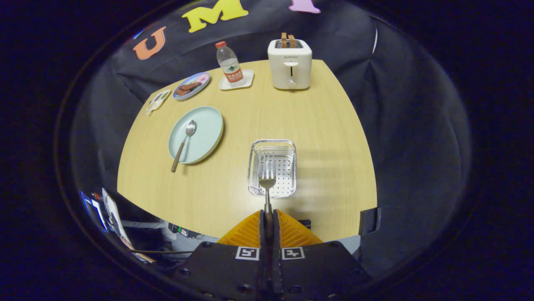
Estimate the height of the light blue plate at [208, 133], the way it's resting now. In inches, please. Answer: 0.9
